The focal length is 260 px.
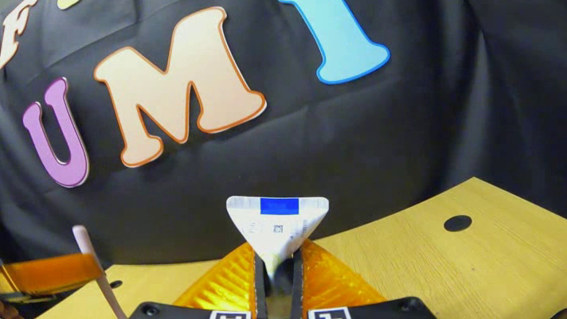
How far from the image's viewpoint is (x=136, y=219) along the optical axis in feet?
1.749

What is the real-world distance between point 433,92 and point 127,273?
3.189 feet

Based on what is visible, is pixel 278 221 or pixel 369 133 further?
pixel 369 133

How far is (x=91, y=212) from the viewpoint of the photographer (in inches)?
20.73

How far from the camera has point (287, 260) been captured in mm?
115

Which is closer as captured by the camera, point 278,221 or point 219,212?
point 278,221

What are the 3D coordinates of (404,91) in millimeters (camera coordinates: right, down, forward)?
(257, -156, 480)

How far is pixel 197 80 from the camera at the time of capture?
1.536ft

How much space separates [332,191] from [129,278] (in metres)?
0.620

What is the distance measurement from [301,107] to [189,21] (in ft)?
1.048

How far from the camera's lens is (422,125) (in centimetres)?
50.1

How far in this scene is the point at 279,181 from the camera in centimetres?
52.1

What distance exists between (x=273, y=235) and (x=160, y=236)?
21.96 inches

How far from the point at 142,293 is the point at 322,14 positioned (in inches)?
32.64

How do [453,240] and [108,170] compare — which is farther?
[108,170]

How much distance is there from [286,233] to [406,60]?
0.515m

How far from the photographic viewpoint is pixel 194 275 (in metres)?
0.529

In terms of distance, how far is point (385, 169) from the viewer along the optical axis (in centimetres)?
52.2

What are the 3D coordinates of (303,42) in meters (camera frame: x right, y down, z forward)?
(0.042, -0.263, 0.460)

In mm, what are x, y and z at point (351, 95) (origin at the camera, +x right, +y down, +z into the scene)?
(137, -143, 481)

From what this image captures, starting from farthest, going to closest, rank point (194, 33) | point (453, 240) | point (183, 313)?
point (194, 33)
point (453, 240)
point (183, 313)

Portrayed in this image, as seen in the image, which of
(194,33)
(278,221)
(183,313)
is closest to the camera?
(183,313)

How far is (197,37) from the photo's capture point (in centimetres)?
44.9
